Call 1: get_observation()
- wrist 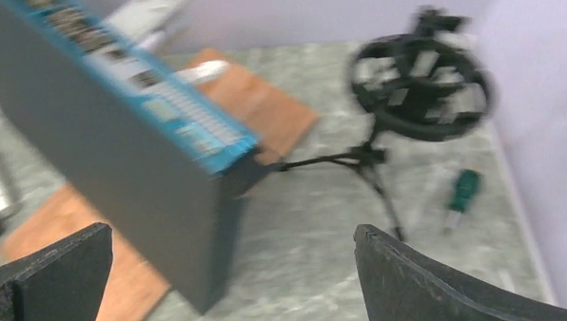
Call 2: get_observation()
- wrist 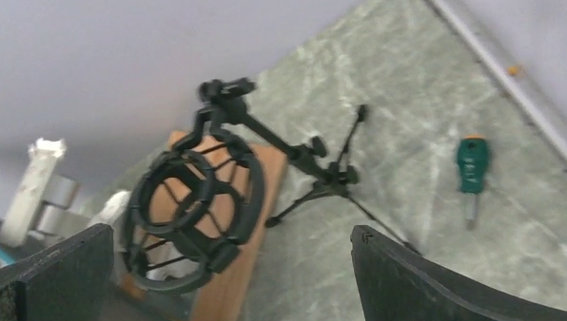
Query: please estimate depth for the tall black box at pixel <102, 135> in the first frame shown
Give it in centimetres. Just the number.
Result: 34.9
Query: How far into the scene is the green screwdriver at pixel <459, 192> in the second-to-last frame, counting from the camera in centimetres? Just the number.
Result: 56.5
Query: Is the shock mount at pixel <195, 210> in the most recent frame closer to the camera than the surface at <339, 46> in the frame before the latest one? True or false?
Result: True.
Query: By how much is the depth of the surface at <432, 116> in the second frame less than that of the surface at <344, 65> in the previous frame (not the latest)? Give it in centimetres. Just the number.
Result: 18.3
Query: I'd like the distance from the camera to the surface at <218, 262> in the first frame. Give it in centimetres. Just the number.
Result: 37.9
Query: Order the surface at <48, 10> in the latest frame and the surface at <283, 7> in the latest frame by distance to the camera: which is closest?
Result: surface at <48, 10> in the latest frame
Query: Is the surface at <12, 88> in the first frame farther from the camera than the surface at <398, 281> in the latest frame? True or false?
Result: True.
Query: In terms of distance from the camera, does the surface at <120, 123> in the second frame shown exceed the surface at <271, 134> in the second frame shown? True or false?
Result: True.
